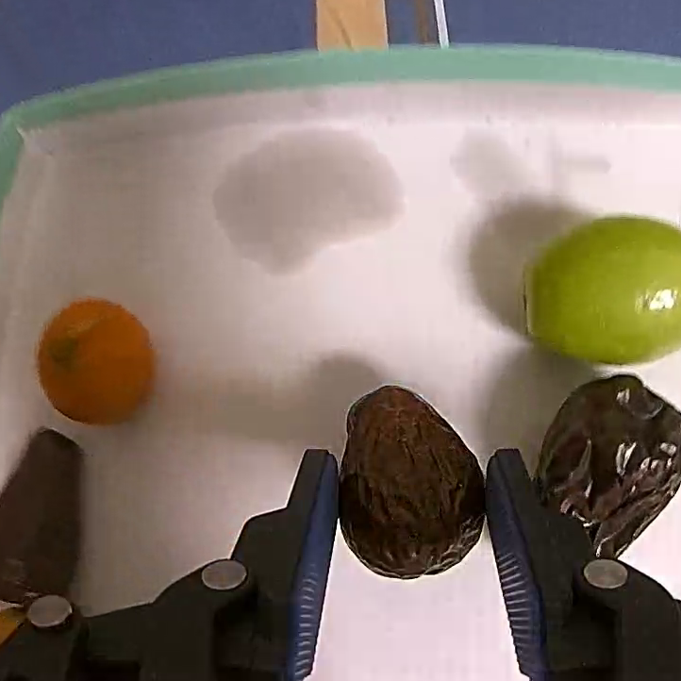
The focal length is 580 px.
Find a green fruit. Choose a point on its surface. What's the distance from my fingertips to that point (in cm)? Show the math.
Where the fingertips would meet: at (410, 476), depth ~ 12.9 cm
Green fruit: at (617, 289), depth ~ 12.7 cm
Forward = object depth - fingertip depth = 12.7 - 12.9 = -0.2 cm
Right of the fingertips ~ 4.8 cm
Down from the fingertips ~ -4.3 cm
Total distance = sqrt(forward**2 + right**2 + down**2) = sqrt((-0.2)**2 + 4.8**2 + (-4.3)**2) = 6.4 cm
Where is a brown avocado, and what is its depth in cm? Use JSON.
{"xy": [35, 519], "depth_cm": 12.7}
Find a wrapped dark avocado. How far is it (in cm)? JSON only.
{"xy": [615, 457], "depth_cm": 11.8}
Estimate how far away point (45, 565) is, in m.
0.125
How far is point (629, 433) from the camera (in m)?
0.119
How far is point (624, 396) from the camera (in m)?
0.123
